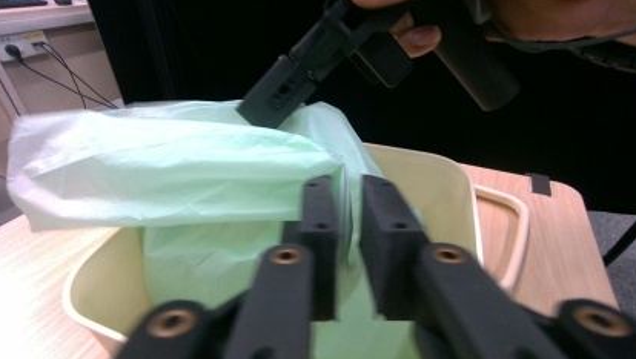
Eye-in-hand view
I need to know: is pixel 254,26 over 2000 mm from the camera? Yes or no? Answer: no
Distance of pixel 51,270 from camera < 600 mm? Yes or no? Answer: yes
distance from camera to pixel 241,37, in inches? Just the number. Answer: 49.5
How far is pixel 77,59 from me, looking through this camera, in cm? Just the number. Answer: 140.1
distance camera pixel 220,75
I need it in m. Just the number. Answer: 1.383
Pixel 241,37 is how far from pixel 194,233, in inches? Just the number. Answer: 49.1
